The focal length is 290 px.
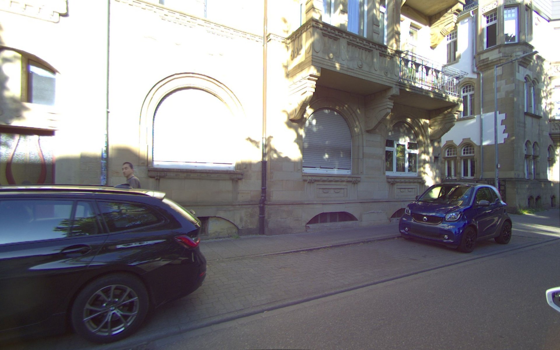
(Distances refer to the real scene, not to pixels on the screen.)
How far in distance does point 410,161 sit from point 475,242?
197 inches

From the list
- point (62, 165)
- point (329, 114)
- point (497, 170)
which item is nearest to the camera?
point (62, 165)

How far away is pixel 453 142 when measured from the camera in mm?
18068

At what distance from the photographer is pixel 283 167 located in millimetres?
8003

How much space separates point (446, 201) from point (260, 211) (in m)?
4.64

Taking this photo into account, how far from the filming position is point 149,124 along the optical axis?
265 inches

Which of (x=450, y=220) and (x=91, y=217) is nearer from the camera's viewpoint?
(x=91, y=217)

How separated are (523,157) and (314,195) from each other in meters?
15.5

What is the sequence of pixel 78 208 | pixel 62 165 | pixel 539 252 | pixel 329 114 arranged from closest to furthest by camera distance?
pixel 78 208 → pixel 62 165 → pixel 539 252 → pixel 329 114

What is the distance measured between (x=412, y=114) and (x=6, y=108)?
11685 mm

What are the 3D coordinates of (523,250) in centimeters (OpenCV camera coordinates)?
(552, 160, 657)

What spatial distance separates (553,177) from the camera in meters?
18.6

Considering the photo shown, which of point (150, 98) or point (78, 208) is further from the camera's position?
point (150, 98)

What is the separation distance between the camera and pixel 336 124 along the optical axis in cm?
936

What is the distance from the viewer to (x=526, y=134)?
16510mm

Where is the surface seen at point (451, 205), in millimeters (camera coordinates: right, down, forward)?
(3981, 647, 6770)

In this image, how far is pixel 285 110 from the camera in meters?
8.06

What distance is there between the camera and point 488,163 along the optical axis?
53.7 ft

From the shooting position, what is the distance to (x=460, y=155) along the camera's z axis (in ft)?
58.4

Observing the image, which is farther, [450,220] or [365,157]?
[365,157]

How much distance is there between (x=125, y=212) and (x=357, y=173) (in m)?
7.48

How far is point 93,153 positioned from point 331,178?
6.21 metres

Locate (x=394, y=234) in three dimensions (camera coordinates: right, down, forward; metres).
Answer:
(3.10, 1.52, 7.96)
